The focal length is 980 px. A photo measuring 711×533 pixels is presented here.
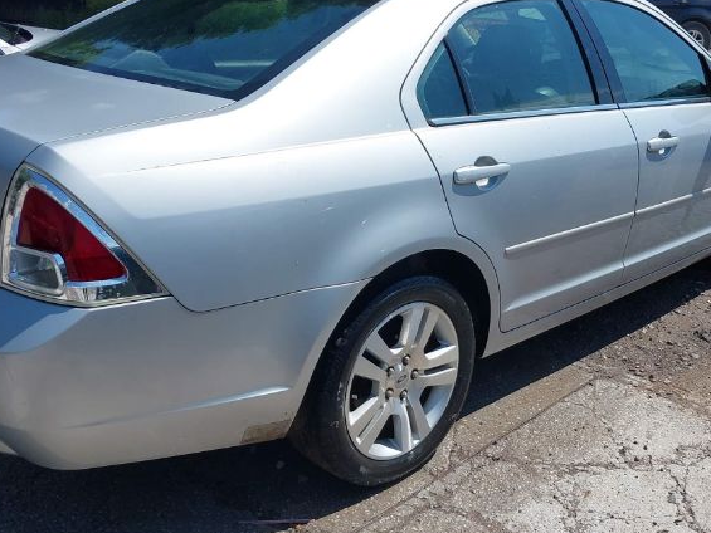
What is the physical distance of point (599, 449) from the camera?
144 inches

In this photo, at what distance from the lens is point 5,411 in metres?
2.59

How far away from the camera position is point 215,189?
2.65m

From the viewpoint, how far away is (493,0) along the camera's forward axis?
3.68 meters

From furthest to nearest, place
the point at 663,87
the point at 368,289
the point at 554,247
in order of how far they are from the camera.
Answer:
the point at 663,87
the point at 554,247
the point at 368,289

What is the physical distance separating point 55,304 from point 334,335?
0.85 meters

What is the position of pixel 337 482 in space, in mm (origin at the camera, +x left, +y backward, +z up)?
(59, -3395, -741)

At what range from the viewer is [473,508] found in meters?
3.27

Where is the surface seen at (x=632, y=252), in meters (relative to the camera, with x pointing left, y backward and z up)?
(-1.21, -4.23, 0.06)

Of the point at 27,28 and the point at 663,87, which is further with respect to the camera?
the point at 27,28

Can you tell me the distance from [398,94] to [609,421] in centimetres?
163

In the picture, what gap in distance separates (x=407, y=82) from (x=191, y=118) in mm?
798

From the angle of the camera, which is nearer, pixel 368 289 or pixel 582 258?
pixel 368 289

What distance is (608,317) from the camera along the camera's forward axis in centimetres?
491

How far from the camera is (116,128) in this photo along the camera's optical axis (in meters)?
2.68

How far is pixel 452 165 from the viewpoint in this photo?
3236mm

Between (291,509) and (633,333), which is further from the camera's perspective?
(633,333)

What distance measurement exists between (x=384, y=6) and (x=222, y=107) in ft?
2.66

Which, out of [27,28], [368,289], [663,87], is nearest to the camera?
[368,289]

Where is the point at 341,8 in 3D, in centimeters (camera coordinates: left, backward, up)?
(5, -338, 90)

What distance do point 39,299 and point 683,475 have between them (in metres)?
2.32

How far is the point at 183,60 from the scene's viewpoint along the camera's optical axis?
3.32 meters

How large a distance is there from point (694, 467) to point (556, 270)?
34.8 inches
